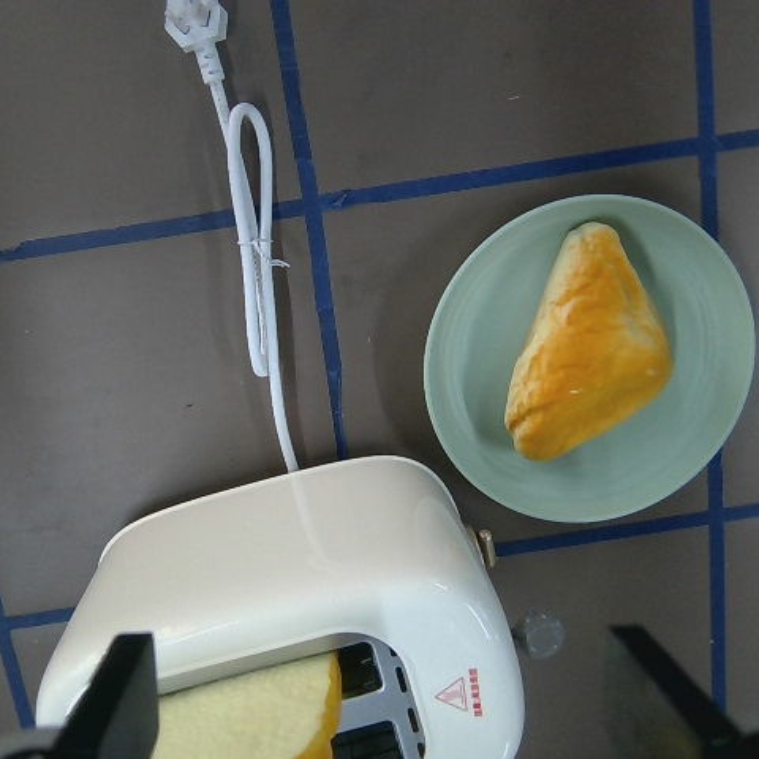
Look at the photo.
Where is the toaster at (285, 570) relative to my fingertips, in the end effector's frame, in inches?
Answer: left 1.1 inches, then down 1.9 inches, then forward 7.3 inches
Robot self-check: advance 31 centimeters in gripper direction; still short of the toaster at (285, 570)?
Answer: no
